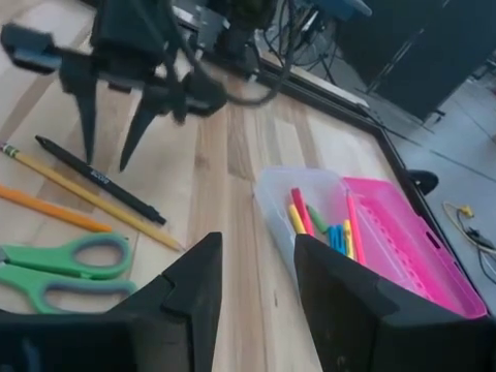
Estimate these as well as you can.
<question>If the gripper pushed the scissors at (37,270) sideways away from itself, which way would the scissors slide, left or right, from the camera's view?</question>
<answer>left</answer>
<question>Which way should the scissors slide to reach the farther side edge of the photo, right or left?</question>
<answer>right</answer>
